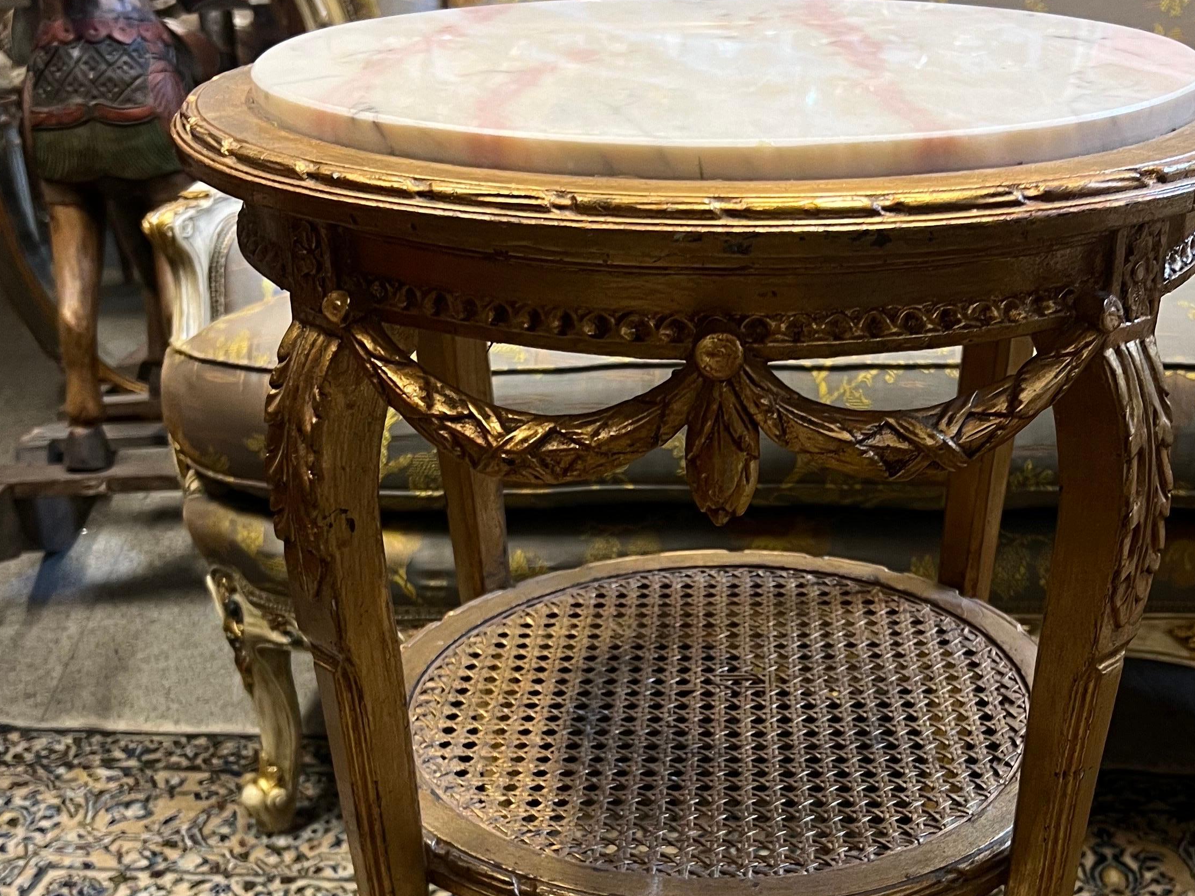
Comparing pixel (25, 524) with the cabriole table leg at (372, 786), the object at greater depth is pixel (25, 524).
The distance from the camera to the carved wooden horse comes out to 204 cm.
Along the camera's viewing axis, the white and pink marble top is 89 cm out.
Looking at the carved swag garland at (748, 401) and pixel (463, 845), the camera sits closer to the carved swag garland at (748, 401).
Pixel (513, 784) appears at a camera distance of 111 cm.
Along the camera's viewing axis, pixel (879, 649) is 128 cm out.
